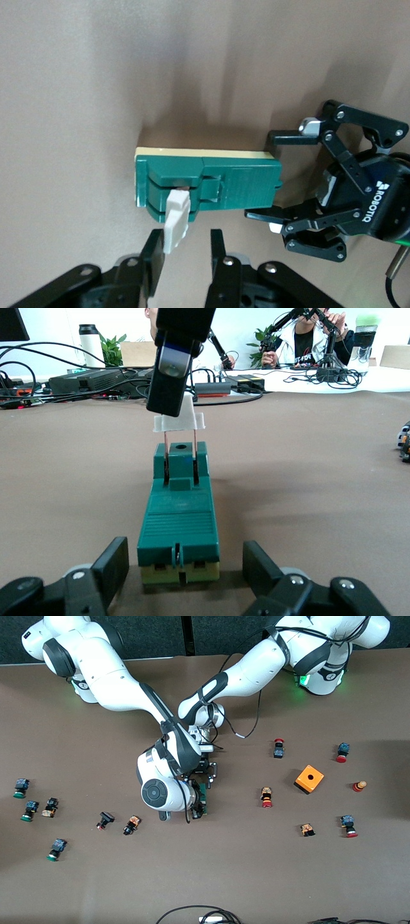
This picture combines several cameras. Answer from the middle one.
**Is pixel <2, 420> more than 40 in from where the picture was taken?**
no

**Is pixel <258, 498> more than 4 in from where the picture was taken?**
yes

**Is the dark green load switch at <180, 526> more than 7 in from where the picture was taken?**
no

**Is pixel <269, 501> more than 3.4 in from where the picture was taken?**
yes

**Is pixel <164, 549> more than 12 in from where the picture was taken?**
no

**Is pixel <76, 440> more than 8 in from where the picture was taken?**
yes

